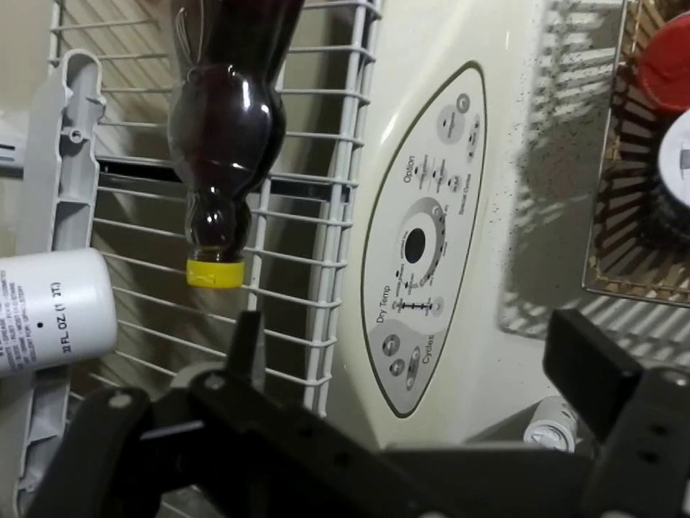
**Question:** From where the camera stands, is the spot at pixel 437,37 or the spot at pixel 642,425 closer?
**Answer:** the spot at pixel 642,425

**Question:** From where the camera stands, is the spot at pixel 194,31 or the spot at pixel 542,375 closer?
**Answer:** the spot at pixel 194,31

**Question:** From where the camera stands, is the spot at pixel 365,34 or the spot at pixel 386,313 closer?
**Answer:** the spot at pixel 365,34

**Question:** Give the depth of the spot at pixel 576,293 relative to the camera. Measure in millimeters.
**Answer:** around 539 millimetres

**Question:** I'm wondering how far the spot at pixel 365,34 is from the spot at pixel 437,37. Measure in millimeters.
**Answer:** around 198 millimetres

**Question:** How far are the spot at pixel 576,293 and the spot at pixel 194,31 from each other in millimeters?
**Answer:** around 430 millimetres

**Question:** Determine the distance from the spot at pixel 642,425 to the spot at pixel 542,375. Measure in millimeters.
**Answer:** around 489 millimetres

